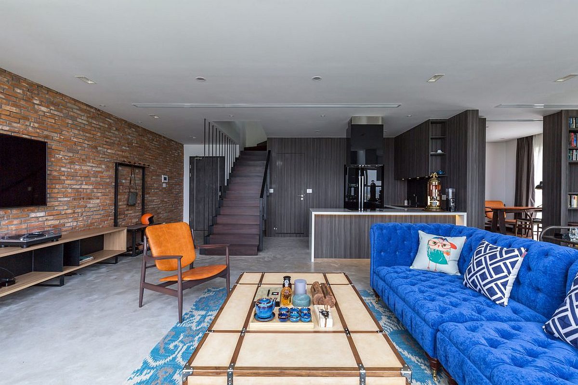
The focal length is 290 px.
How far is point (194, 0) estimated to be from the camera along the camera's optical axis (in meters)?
2.17

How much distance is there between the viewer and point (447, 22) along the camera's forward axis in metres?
2.43

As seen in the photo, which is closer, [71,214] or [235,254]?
[71,214]

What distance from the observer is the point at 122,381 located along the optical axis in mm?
1882

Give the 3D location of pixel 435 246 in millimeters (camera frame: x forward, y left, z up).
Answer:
(2879, -1453, -539)

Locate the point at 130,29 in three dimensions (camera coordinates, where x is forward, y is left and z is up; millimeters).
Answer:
(2551, 1393, 1429)

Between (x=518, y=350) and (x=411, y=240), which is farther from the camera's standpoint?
(x=411, y=240)

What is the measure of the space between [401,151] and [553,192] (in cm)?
304

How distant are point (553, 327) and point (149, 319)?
308 centimetres

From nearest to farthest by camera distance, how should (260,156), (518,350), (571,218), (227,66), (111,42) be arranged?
(518,350)
(111,42)
(227,66)
(571,218)
(260,156)

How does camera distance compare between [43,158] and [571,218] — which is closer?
[43,158]

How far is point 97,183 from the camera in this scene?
16.4 feet

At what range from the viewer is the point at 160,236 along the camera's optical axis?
321 cm

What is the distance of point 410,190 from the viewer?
7812 millimetres

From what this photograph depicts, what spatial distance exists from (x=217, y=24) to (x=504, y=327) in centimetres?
299

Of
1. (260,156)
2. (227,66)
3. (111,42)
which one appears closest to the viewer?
(111,42)

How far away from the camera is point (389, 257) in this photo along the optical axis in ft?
10.5

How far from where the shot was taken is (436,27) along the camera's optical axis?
2494mm

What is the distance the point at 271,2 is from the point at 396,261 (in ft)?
8.94

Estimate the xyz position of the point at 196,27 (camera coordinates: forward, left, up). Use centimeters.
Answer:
(253, 80, 143)

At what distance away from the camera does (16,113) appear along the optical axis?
355cm

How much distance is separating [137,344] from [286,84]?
10.8 ft

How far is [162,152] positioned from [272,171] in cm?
290
